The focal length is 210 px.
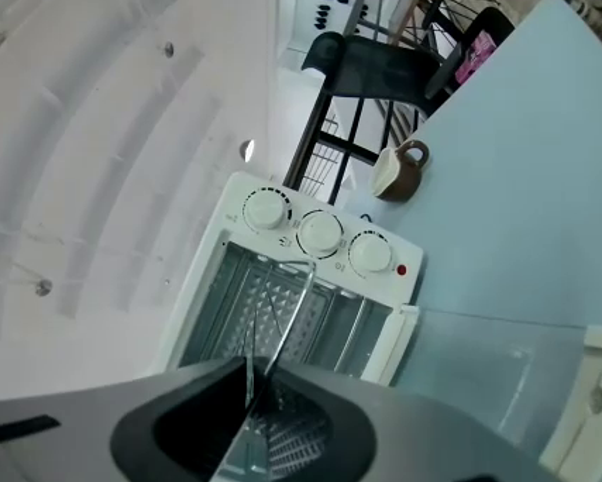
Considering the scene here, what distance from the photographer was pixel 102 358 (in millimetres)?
2018

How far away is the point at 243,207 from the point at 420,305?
9.63 inches

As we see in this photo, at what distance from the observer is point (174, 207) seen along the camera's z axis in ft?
13.550

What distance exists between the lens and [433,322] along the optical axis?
0.221m

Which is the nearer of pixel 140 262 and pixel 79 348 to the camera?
pixel 79 348

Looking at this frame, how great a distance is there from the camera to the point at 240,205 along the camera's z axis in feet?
0.744

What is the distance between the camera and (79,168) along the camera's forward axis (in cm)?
176.7

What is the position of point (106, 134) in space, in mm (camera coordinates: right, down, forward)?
(-2592, -1572, 2021)

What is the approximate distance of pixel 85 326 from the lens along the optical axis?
7.073ft

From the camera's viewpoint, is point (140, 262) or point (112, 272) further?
point (140, 262)

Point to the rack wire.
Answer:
(296, 313)

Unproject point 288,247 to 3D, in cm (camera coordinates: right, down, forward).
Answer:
(-1.3, 0.7, 23.1)

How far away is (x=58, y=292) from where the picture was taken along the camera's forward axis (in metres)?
1.772

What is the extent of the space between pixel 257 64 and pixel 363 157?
4.039m

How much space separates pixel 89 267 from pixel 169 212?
6.786 feet

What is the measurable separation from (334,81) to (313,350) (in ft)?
3.837

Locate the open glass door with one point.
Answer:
(499,367)

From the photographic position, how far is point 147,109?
258.6 centimetres

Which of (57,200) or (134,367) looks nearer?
(57,200)
